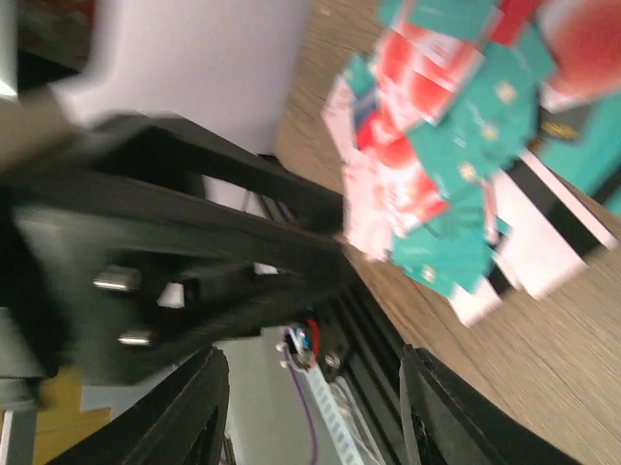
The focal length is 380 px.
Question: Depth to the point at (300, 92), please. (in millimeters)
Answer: 500 mm

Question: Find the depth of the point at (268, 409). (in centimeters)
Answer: 57.6 cm

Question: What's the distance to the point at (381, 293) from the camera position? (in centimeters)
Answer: 34.2 cm

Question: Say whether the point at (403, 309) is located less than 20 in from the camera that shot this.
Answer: yes

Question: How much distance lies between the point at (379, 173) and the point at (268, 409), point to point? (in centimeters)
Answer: 42.5 cm

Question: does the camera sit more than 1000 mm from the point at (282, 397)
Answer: no

